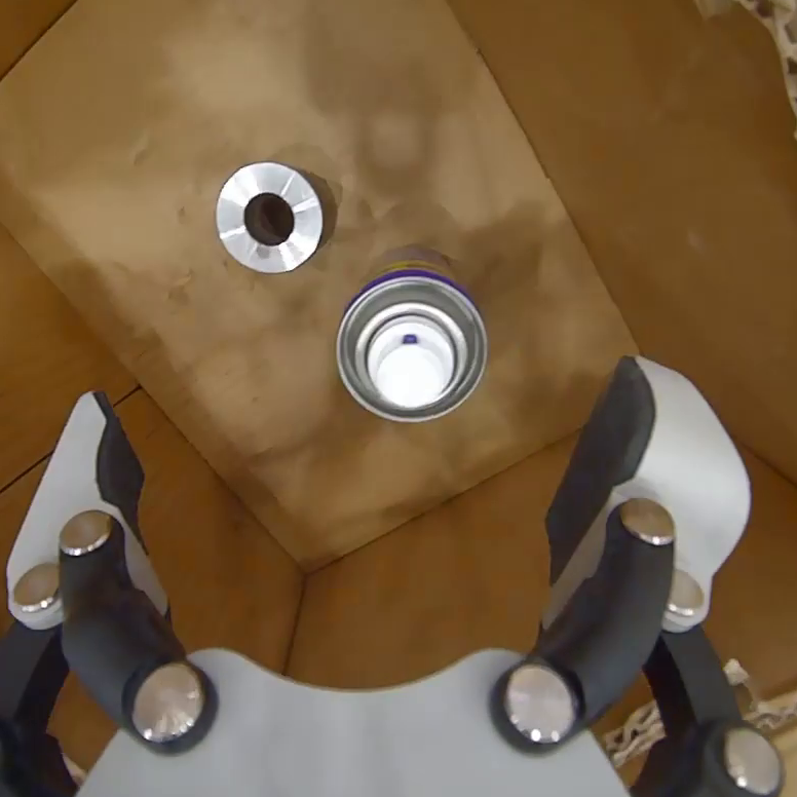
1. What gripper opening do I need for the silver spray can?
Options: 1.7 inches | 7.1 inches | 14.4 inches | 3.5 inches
1.7 inches
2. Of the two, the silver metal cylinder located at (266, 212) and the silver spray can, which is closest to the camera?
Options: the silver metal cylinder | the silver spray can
the silver spray can
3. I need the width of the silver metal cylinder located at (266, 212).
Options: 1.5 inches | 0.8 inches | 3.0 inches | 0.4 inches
1.5 inches
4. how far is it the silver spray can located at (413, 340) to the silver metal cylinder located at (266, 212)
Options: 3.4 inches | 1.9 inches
3.4 inches
